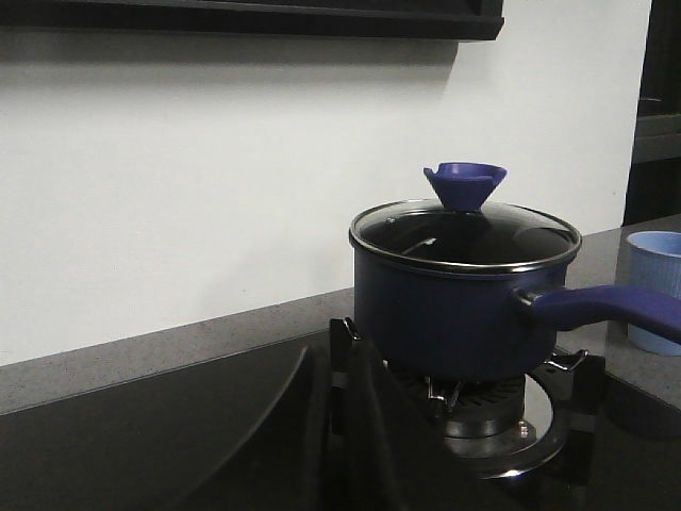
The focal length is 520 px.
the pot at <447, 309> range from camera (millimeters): 333
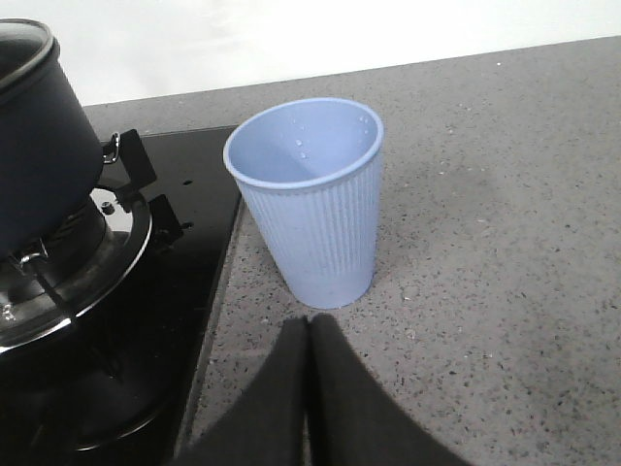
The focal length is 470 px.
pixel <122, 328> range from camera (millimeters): 301
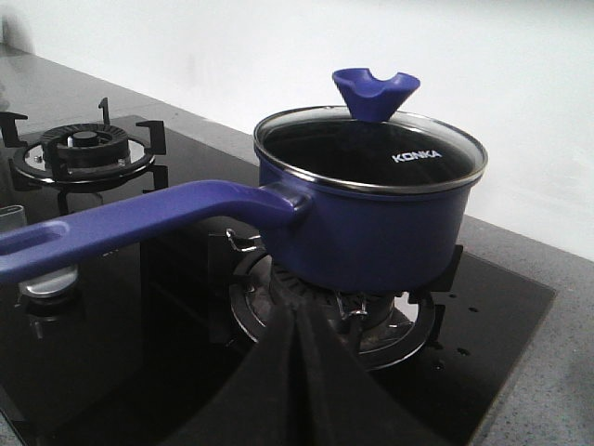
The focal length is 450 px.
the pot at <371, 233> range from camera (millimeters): 285
